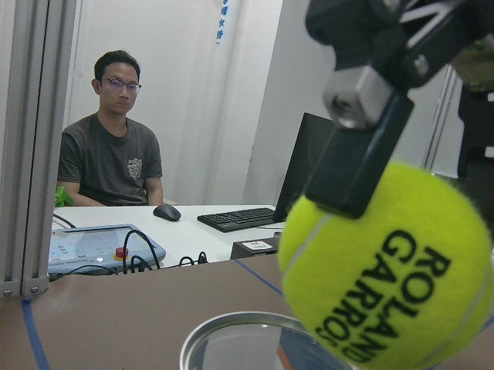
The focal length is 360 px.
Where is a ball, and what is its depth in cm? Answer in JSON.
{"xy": [388, 285], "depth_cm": 10.6}
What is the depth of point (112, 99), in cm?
147.6
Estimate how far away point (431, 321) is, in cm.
10.5
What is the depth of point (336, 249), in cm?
10.9
